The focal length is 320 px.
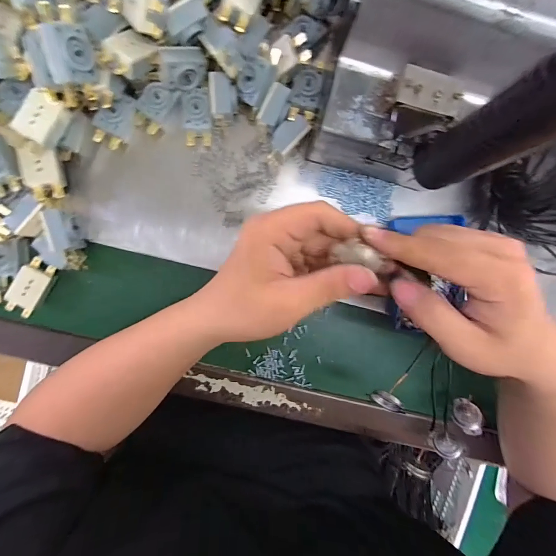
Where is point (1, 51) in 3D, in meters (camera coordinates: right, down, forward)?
(-0.203, -0.167, 0.235)

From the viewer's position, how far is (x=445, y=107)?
220 mm

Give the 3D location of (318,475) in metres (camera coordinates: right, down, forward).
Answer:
(0.045, 0.219, 0.354)

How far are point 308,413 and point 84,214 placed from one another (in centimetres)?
31.1

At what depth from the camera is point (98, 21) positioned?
0.251 meters

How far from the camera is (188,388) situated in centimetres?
34.1

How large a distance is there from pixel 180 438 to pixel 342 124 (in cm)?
31.4

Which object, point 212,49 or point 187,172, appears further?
point 187,172

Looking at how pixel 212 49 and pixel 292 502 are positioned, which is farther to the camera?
pixel 292 502

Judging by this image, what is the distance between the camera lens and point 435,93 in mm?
217

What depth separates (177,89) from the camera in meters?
0.284

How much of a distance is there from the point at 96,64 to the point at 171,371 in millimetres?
257

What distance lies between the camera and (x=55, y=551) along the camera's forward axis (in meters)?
0.211

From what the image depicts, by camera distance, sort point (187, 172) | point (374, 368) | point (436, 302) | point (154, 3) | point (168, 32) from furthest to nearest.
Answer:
point (374, 368) > point (187, 172) > point (168, 32) > point (154, 3) > point (436, 302)

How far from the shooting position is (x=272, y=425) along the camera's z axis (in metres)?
0.371

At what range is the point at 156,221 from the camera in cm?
31.1

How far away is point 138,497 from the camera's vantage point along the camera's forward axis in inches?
10.30

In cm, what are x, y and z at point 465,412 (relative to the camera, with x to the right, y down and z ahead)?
(18.8, 13.4, 31.9)

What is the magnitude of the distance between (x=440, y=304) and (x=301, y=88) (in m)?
0.231

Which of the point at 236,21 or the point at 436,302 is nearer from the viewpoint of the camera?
the point at 436,302

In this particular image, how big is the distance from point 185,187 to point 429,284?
234mm

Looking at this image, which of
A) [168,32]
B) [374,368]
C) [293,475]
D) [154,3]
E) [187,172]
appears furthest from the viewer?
[374,368]

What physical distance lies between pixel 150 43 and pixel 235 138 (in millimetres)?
98
